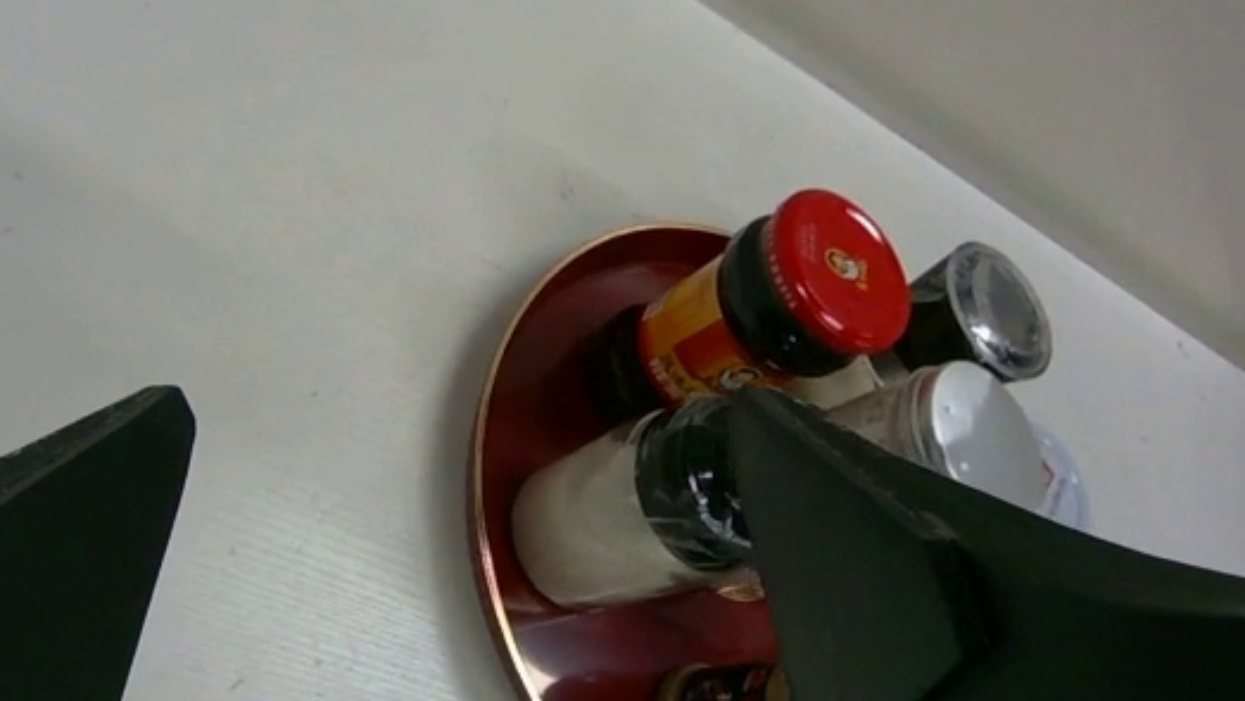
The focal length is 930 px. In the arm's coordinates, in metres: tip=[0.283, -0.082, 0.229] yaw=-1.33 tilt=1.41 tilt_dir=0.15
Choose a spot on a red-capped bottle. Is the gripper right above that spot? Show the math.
Red-capped bottle: pixel (806, 291)
Spot straight below the gripper: (163, 621)
Error right in the picture ≈ 0.173 m
Error up in the picture ≈ 0.105 m
Picture right, in the arm's axes = (cos(yaw), sin(yaw)) = (cos(-1.33), sin(-1.33)) = (0.238, -0.971)
Picture up, in the arm's axes = (-sin(yaw), cos(yaw)) = (0.971, 0.238)
Move = error right × picture right + error up × picture up = 0.173 × (0.238, -0.971) + 0.105 × (0.971, 0.238) = (0.143, -0.143) m
Target = tip + move = (0.283, -0.082) + (0.143, -0.143) = (0.426, -0.225) m
Distance to move = √(0.143² + (-0.143)²) = 0.202 m
Lined up (within 0.02 m)? 0.202 ≥ 0.02, so no
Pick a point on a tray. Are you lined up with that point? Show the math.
Tray: pixel (585, 671)
Spot straight below the gripper: (163, 621)
Error right in the picture ≈ 0.167 m
Error up in the picture ≈ -0.006 m
Picture right, in the arm's axes = (cos(yaw), sin(yaw)) = (cos(-1.33), sin(-1.33)) = (0.238, -0.971)
Picture up, in the arm's axes = (-sin(yaw), cos(yaw)) = (0.971, 0.238)
Move = error right × picture right + error up × picture up = 0.167 × (0.238, -0.971) + (-0.006) × (0.971, 0.238) = (0.034, -0.164) m
Target = tip + move = (0.283, -0.082) + (0.034, -0.164) = (0.317, -0.246) m
Distance to move = √(0.034² + (-0.164)²) = 0.167 m
Lined up (within 0.02 m)? 0.167 ≥ 0.02, so no
